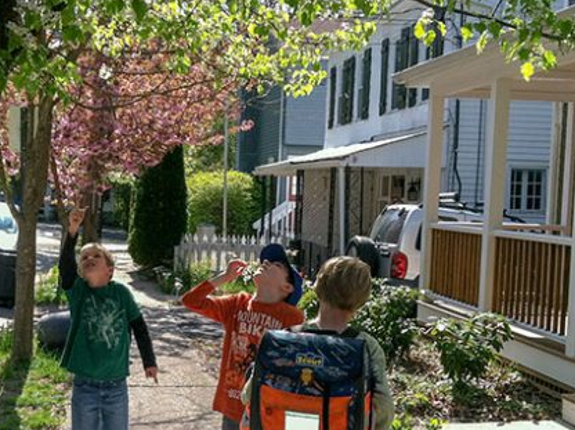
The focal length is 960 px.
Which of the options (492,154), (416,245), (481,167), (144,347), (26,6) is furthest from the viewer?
(481,167)

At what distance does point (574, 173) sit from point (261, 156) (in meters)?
28.4

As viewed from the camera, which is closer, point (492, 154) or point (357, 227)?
point (492, 154)

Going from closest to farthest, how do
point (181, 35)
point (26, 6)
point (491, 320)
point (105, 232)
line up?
point (26, 6), point (181, 35), point (491, 320), point (105, 232)

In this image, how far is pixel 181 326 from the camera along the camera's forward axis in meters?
13.2

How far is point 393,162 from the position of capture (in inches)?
768

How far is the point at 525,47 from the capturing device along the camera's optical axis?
14.6ft

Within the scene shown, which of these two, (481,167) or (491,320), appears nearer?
(491,320)

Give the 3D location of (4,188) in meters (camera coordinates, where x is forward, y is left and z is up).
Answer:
(10.01, 2.99, 0.28)

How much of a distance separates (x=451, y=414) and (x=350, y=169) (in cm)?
1644

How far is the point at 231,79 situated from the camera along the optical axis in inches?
397

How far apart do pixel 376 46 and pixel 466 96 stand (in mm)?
13013

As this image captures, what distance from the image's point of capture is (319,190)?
27923 mm

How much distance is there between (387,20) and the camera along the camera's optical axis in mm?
5540

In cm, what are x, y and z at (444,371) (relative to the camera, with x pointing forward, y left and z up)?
(846, -136, -136)

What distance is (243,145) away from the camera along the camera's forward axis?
43694 mm

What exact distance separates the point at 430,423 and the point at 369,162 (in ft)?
44.7

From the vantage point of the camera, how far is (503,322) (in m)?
8.67

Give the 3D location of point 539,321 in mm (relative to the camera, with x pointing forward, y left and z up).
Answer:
(9232, -2365, -1004)

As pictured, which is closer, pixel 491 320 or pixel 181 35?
pixel 181 35

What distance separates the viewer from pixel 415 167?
67.7ft

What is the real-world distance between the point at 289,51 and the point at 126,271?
49.7 ft

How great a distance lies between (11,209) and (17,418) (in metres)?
3.40
